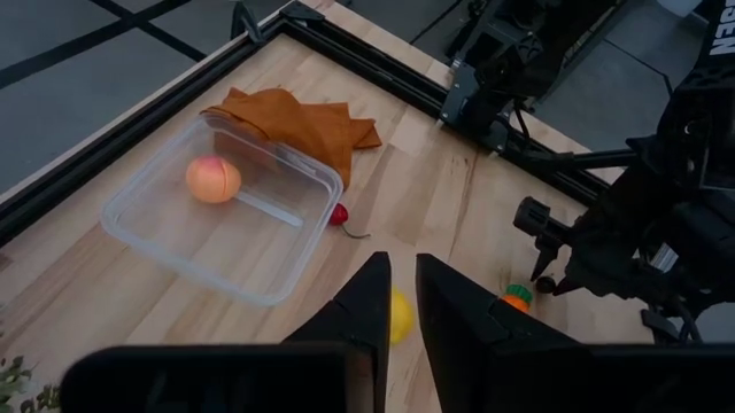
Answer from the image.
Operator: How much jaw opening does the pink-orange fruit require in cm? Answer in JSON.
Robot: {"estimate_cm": 5.4}
